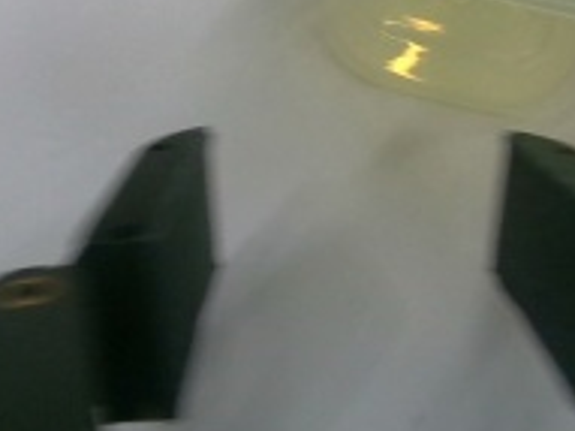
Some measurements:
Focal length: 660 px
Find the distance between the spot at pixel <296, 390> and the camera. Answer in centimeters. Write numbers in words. Twelve centimetres
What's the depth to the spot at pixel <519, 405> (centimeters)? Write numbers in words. Twelve centimetres
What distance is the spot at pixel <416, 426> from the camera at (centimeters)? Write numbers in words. Twelve centimetres
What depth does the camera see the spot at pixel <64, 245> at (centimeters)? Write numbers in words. Thirteen centimetres
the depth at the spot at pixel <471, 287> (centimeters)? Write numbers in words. Thirteen centimetres
